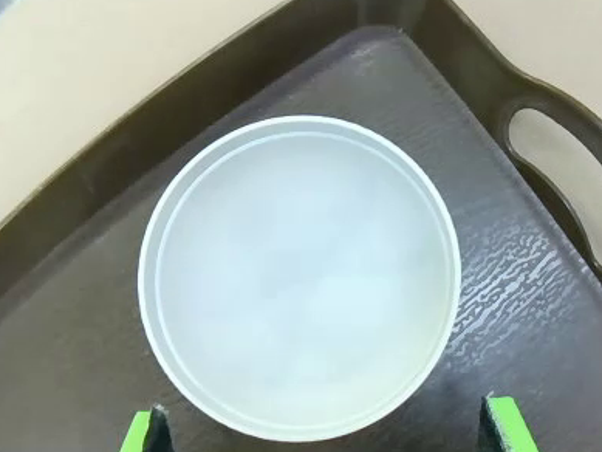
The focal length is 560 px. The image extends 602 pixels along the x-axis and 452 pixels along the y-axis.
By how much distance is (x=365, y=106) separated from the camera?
0.254 meters

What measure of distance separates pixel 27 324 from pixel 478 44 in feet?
0.837

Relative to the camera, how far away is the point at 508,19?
0.254 metres

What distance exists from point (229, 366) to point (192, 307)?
3.5 centimetres

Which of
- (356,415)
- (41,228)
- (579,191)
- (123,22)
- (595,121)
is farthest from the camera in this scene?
(123,22)

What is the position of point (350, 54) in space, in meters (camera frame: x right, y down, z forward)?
(0.022, -0.082, 0.260)

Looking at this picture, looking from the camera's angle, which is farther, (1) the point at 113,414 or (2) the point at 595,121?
(1) the point at 113,414

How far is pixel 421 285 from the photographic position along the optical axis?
217mm

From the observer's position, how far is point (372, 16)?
25.7 centimetres

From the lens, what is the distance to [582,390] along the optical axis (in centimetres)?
21.4

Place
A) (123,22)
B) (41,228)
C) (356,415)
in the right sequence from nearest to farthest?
(356,415), (41,228), (123,22)

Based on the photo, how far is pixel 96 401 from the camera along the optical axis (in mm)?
249

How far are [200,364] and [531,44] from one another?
0.690 ft

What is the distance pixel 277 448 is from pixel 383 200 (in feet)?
0.379

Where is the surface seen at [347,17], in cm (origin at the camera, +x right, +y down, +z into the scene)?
(2.0, -10.0, 25.7)

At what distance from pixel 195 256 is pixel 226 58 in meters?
0.091

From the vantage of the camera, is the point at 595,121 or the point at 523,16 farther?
the point at 523,16

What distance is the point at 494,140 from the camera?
9.48 inches

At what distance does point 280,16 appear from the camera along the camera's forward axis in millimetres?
245

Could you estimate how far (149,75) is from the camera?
281 millimetres

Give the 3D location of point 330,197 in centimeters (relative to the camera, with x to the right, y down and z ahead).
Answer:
(1.2, -1.2, 24.0)

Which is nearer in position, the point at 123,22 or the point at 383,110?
the point at 383,110
